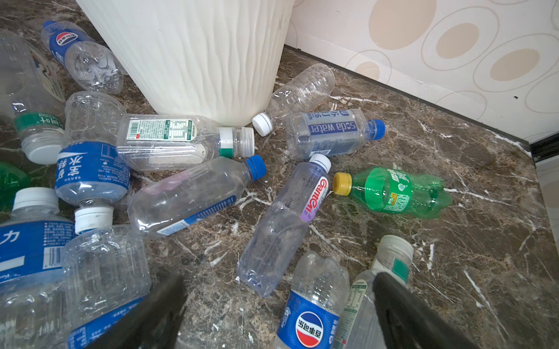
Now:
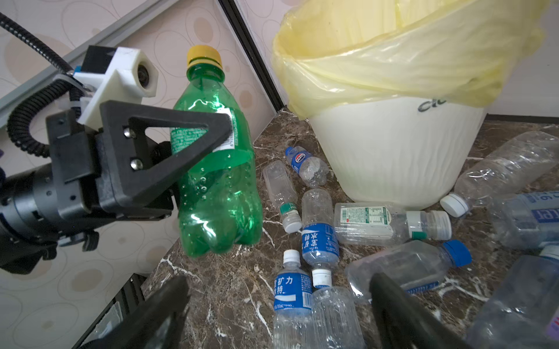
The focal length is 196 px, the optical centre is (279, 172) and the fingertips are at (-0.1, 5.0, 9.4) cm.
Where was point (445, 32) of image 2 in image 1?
out of view
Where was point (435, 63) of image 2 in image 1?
out of view
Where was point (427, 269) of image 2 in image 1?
[227, 185]
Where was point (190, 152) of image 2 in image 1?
out of view
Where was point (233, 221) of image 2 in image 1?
out of view
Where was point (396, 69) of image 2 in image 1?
out of view
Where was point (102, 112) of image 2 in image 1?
out of view
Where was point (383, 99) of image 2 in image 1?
out of view
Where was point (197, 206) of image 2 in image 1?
out of view
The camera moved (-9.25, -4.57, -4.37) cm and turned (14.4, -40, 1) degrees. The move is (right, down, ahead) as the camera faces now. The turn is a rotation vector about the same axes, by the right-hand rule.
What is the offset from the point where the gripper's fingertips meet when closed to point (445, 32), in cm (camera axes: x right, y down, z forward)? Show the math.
In image 1: out of view, so can't triangulate
Estimated depth ≈ 13.8 cm
Right of the camera ≈ 11.8 cm
Down from the camera ≈ -9.3 cm
Offset = (right, down, depth) - fingertips = (11.8, -9.3, 13.8) - (-0.1, 5.0, 9.4) = (11.9, -14.3, 4.4) cm
Between the fingers? no
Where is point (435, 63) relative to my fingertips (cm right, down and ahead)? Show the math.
In image 1: out of view, so can't triangulate
Estimated depth ≈ 15.2 cm
Right of the camera ≈ 12.2 cm
Down from the camera ≈ -7.9 cm
Offset = (right, down, depth) - fingertips = (12.2, -7.9, 15.2) - (-0.1, 5.0, 9.4) = (12.3, -12.9, 5.8) cm
Between the fingers? no
